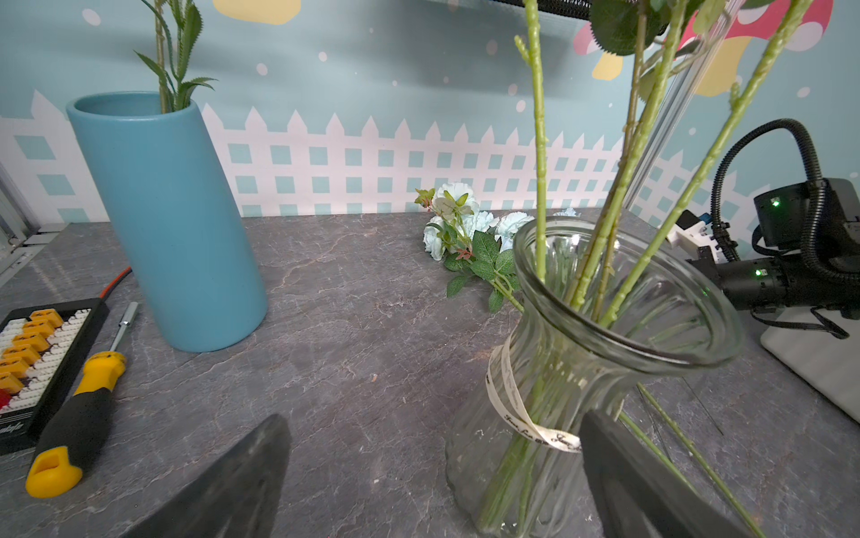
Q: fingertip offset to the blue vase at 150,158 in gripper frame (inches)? 7.7 inches left; 2.1 inches up; 6.1 inches forward.
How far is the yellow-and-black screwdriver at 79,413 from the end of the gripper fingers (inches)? 12.1 inches.
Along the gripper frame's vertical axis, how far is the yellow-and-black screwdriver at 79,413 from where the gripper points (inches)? 4.5 inches down.
